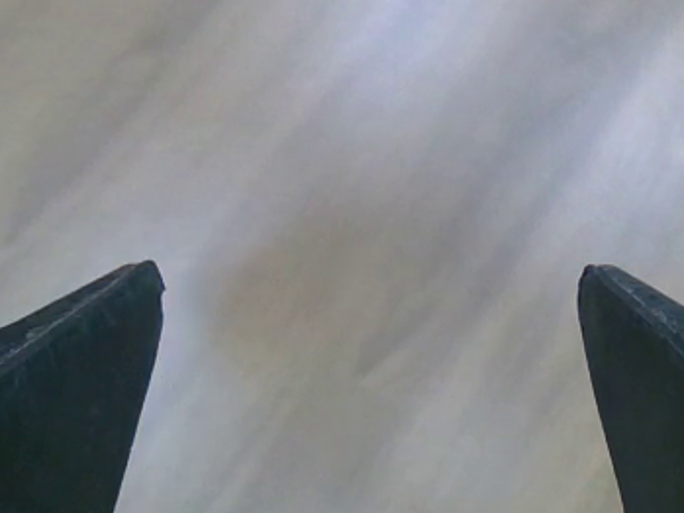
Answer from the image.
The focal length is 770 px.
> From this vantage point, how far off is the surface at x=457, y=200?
~32.1 cm
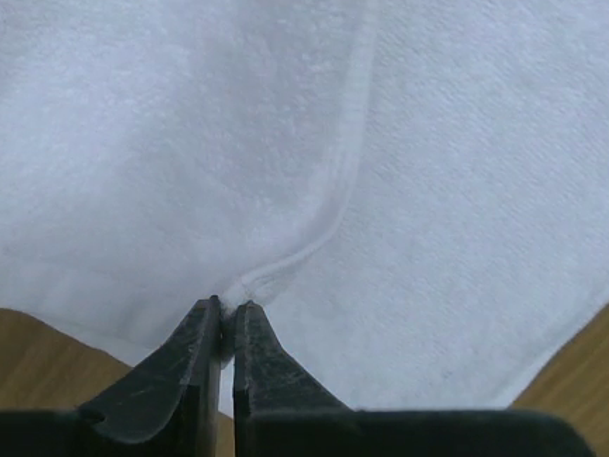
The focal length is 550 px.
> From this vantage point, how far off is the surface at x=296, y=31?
~16.1 cm
